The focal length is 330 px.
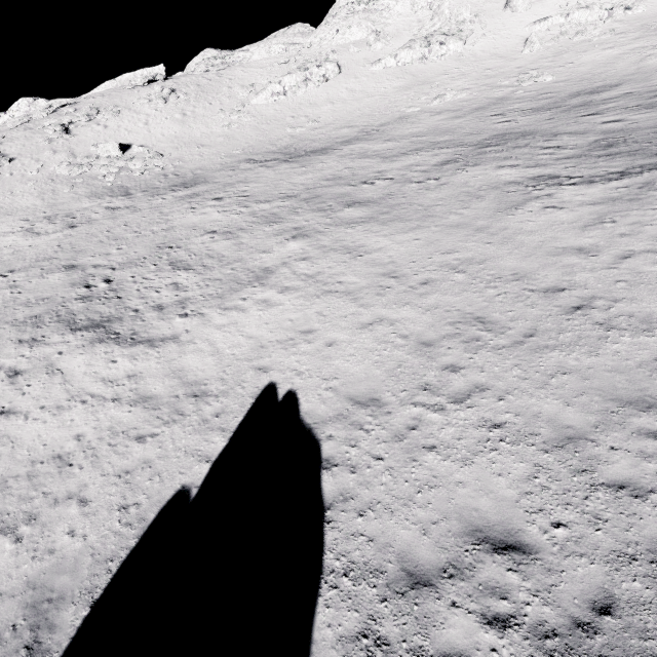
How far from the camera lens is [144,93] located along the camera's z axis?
4366 cm

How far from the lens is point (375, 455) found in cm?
780

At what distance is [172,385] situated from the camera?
1145 cm

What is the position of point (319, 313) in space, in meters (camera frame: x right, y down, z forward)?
(-0.33, -0.56, 12.45)

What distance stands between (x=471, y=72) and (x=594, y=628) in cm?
4772

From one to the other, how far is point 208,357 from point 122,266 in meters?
10.4

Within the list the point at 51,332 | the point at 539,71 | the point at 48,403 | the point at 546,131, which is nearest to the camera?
the point at 48,403

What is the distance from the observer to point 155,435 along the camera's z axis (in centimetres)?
995

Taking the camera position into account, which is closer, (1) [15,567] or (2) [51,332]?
(1) [15,567]

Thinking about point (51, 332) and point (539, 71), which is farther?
point (539, 71)

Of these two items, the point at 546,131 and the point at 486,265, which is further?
the point at 546,131

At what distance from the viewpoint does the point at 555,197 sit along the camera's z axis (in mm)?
13602

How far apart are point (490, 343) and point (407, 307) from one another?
3.05 m

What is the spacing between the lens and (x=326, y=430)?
28.6ft

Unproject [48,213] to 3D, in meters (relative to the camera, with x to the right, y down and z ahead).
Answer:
(-24.02, -9.92, 28.20)

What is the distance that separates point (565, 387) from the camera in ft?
24.8

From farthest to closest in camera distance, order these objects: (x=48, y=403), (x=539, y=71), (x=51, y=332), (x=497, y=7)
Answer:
(x=497, y=7) → (x=539, y=71) → (x=51, y=332) → (x=48, y=403)

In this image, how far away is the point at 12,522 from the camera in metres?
8.58

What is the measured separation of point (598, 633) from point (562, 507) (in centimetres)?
172

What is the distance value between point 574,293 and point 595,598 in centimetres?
753

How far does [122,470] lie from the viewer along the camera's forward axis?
9.21m

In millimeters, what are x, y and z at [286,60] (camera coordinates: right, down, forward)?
(-5944, -38382, 46969)

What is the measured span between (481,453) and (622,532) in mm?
2364
